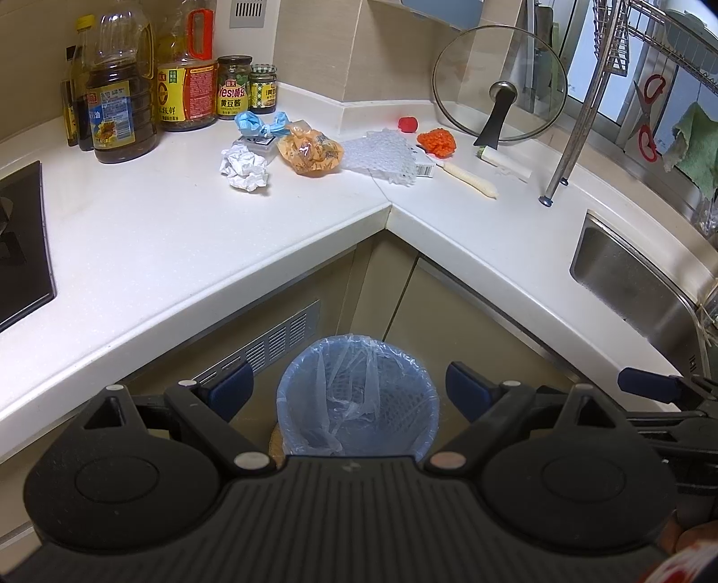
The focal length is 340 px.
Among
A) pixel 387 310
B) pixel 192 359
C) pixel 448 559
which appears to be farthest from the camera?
pixel 387 310

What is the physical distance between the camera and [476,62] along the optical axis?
712 mm

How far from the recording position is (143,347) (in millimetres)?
223

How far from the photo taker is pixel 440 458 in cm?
6.0

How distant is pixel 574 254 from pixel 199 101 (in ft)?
2.161

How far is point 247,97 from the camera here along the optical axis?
0.538 meters

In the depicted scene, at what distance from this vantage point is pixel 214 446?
63 mm

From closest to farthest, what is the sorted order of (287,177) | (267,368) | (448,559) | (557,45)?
(448,559)
(287,177)
(267,368)
(557,45)

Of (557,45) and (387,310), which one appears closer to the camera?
(387,310)

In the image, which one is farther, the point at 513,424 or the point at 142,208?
the point at 142,208

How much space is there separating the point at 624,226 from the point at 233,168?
2.783 ft

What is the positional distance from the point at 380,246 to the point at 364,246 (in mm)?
26

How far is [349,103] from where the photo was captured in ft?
1.759

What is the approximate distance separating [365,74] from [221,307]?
491mm

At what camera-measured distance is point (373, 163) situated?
44.0cm

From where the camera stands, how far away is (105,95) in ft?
1.014

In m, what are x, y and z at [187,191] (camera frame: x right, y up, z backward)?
(-0.196, 0.113, -0.359)

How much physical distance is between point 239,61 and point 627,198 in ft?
2.998

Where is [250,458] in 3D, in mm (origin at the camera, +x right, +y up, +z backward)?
(-20, -36, -60)

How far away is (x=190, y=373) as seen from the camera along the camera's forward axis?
330 millimetres

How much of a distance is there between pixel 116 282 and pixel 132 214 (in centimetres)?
11.3

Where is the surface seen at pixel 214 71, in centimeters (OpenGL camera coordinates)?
(-23.4, 37.0, -45.6)

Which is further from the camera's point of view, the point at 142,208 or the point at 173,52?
the point at 173,52
